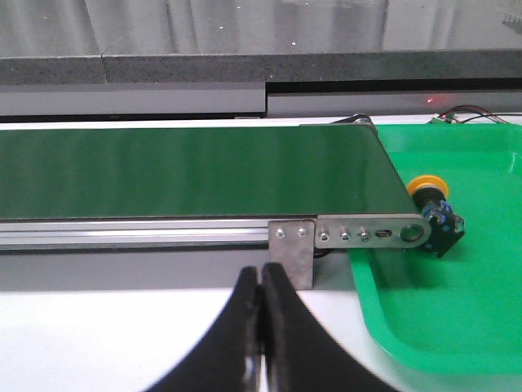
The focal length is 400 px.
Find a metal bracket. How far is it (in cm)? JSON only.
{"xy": [294, 249], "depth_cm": 29.8}
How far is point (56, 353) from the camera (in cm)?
27.8
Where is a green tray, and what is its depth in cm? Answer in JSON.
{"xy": [457, 310], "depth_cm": 29.6}
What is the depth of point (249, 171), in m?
0.341
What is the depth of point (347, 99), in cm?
59.6
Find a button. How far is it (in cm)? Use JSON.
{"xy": [434, 210], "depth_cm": 33.1}
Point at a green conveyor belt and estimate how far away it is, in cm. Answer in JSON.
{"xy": [187, 171], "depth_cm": 34.2}
